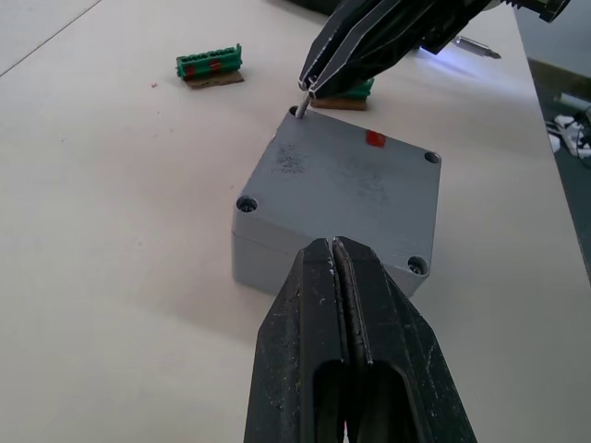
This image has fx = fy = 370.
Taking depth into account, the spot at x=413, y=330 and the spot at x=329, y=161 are 97 millimetres apart.
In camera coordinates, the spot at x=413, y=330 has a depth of 62 millimetres.
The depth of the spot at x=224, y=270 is 163 millimetres.
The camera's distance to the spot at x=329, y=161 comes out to 149 millimetres.
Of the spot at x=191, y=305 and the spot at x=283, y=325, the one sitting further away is the spot at x=191, y=305.
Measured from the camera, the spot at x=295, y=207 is 132 millimetres away.
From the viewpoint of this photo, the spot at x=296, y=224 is 128 millimetres away.
